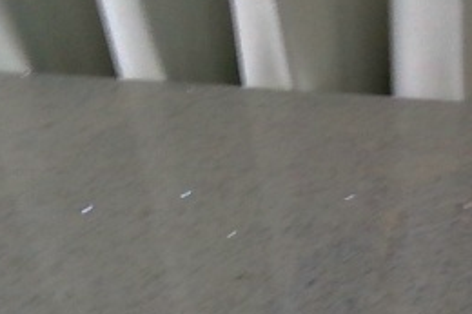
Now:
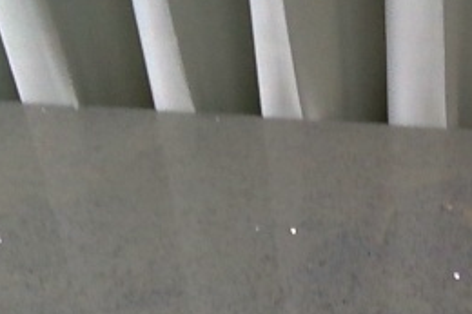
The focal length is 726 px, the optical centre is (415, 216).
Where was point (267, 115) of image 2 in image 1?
[250, 84]
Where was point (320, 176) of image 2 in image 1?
[311, 164]
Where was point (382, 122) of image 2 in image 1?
[385, 94]
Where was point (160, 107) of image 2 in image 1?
[124, 75]
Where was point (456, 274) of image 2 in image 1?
out of view
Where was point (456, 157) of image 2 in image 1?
out of view
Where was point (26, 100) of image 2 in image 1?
out of view
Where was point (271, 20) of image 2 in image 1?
out of view
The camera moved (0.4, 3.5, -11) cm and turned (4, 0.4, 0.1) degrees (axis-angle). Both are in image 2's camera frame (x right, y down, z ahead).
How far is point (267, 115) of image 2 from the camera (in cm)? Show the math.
In image 1: (250, 84)
Lens distortion: small
With the camera's turn undone = (250, 84) rotated by (-4, -0.4, -0.1) degrees = (246, 136)
Parallax in x = 246 - 267 = -21 px
Pixels from centre = 246 - 415 = -169 px
Depth = (focal length * move right - pixels from centre * move ahead) / parallax = (726 * 0.4 - (-169) * (-11)) / (-21) = (290.4 - 1859) / (-21) = -1568.6 / (-21) = 74.7 cm
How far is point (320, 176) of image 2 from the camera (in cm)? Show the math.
In image 1: (311, 164)
Lens distortion: small
With the camera's turn undone = (311, 164) rotated by (-4, -0.4, -0.1) degrees = (306, 215)
Parallax in y = 215 - 176 = 39 px
Pixels from centre = 215 - 216 = -1 px
Depth = (focal length * move down - pixels from centre * move ahead) / parallax = (726 * 3.5 - (-1) * (-11)) / 39 = (2541 - 11) / 39 = 2530 / 39 = 64.9 cm
